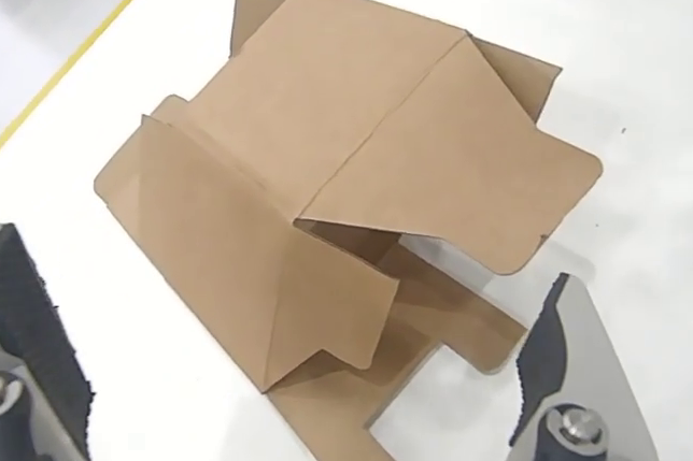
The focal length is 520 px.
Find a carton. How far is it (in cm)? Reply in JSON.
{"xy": [342, 184], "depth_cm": 15.4}
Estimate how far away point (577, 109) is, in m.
0.19
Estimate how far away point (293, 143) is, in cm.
17.1
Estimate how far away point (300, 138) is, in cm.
17.0
